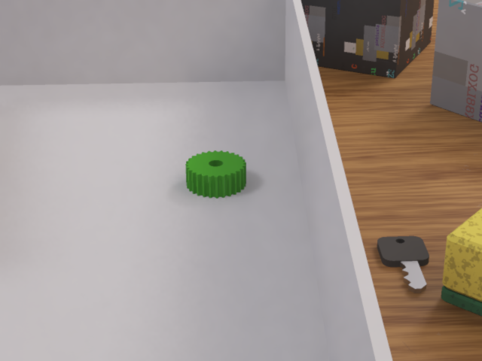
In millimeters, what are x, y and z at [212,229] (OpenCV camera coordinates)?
(-13, 23, 432)

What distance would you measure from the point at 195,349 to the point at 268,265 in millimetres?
65

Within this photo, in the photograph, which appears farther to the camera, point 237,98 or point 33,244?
point 237,98

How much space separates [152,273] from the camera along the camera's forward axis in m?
0.399

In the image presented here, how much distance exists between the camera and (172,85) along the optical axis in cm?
59.7

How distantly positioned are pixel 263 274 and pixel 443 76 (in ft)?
0.716

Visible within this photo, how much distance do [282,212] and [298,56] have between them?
84 mm

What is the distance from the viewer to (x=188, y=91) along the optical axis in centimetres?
58.7

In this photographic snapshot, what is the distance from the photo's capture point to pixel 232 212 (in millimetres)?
446

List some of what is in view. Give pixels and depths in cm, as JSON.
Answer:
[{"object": "key", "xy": [405, 258], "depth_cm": 40.7}]

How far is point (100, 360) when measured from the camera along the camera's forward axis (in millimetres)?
346

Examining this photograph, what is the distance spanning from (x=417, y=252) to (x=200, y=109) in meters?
0.195

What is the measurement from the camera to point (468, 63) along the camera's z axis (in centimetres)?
53.8

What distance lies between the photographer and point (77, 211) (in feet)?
1.473

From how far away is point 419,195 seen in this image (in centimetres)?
46.6

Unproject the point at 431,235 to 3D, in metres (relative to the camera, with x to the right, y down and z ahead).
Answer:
(0.088, 0.025, 0.431)

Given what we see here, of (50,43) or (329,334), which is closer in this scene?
(329,334)
